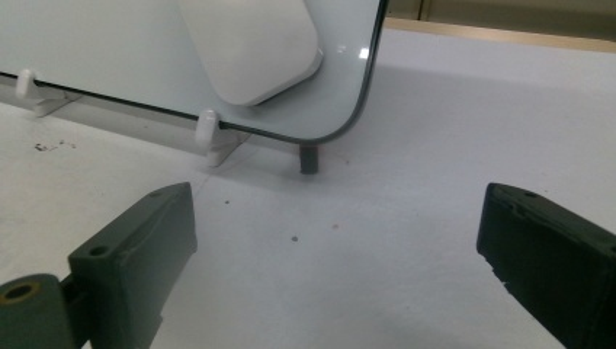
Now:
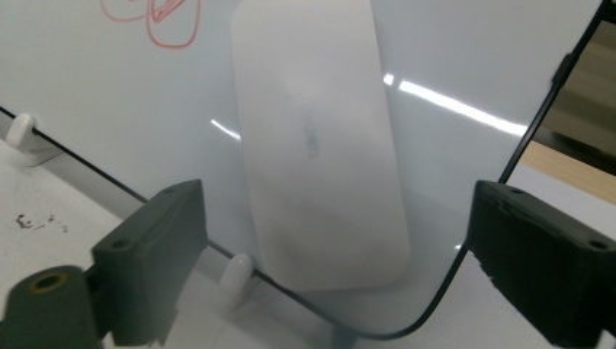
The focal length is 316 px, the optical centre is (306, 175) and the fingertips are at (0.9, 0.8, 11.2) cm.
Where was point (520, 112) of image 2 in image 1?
out of view
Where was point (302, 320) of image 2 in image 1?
[277, 162]
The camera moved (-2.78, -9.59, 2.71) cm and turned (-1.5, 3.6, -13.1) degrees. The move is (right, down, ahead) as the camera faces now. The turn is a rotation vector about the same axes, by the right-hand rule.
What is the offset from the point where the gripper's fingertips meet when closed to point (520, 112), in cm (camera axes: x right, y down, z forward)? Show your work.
In image 1: out of view, so can't triangulate
Estimated depth ≈ 12.9 cm
Right of the camera = (x − centre x) × depth ÷ focal length = (520 − 306) × 12.9 ÷ 316 = 8.7 cm
Down from the camera = (y − centre y) × depth ÷ focal length = (112 − 175) × 12.9 ÷ 316 = -2.6 cm
Offset = (right, down, depth) − fingertips = (8.7, -2.6, 12.9) − (0.9, 0.8, 11.2) = (7.8, -3.4, 1.7) cm
Between the fingers? no
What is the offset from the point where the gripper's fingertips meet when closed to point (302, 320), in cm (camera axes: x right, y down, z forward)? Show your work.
In image 1: (277, 162)
Lens distortion: small
Corrected for the turn = (277, 162) rotated by (1.5, -3.6, 13.1) degrees = (262, 145)
Shift in y = 145 − 320 = -175 px
Pixels from centre = 145 − 175 = -30 px
Depth = (focal length × move down − pixels from centre × move ahead) ÷ shift = (316 × (-9.59) − (-30) × 2.71) ÷ (-175) = (-3030.44 − (-81.3)) ÷ (-175) = -2949.14 ÷ (-175) = 16.9 cm
Right of the camera = (x − centre x) × depth ÷ focal length = (302 − 306) × 16.9 ÷ 316 = -0.2 cm
Down from the camera = (y − centre y) × depth ÷ focal length = (320 − 175) × 16.9 ÷ 316 = 7.8 cm
Offset = (right, down, depth) − fingertips = (-0.2, 7.8, 16.9) − (0.9, 0.8, 11.2) = (-1.1, 7.0, 5.7) cm
Between the fingers? no
